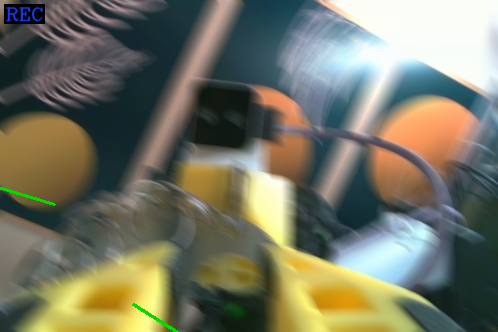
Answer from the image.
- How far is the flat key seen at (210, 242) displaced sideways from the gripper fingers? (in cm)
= 0.3 to the left
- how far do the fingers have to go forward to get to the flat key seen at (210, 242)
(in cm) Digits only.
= 3.2
